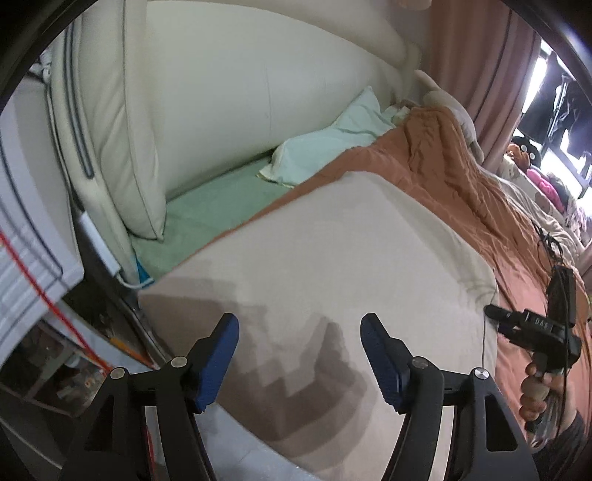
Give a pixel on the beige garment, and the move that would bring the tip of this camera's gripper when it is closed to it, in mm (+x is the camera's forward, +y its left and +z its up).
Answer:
(333, 259), offset (76, -34, 33)

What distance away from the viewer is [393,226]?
260 mm

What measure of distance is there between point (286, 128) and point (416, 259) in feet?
1.36

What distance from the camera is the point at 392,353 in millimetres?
83

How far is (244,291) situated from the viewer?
0.17m

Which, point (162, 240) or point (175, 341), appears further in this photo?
point (162, 240)

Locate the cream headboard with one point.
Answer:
[240, 92]

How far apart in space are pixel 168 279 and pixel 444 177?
2.616 feet

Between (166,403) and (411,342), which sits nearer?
(166,403)

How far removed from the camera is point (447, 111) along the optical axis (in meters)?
0.56

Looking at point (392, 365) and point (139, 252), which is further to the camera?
point (139, 252)

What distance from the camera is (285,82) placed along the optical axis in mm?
387

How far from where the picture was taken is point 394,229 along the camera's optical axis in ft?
0.84

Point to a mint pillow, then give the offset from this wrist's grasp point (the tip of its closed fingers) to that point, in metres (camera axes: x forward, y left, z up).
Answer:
(333, 144), offset (0.392, -0.093, 0.320)

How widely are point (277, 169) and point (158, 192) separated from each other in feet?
0.81

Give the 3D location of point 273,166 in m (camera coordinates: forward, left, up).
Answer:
(0.462, 0.050, 0.194)

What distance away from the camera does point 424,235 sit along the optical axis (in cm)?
26.2

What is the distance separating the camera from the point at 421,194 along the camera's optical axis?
19.75 inches

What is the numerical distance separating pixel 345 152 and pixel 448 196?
389 millimetres

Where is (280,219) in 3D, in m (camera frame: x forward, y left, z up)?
(0.232, 0.016, 0.039)
